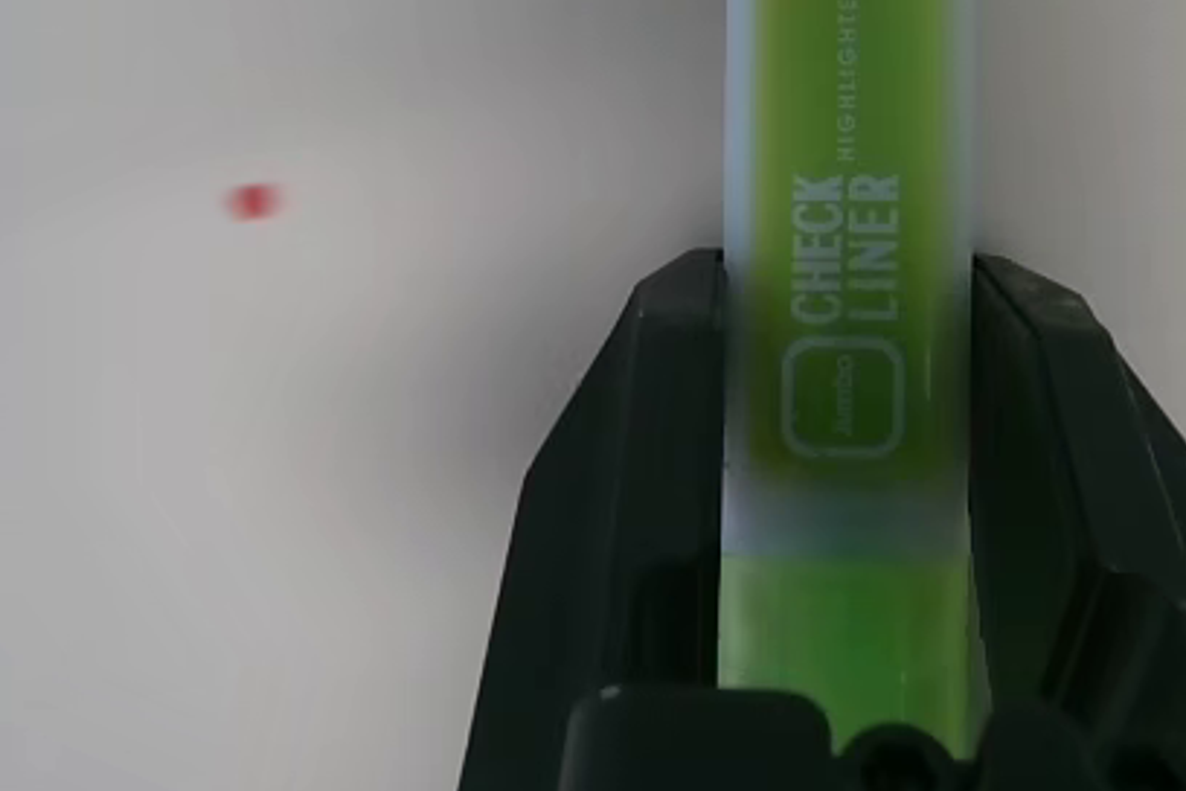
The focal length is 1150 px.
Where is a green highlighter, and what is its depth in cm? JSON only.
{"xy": [847, 173], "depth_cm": 10.8}
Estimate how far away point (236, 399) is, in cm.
12.7
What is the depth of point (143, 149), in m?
0.130
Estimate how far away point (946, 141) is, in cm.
10.8
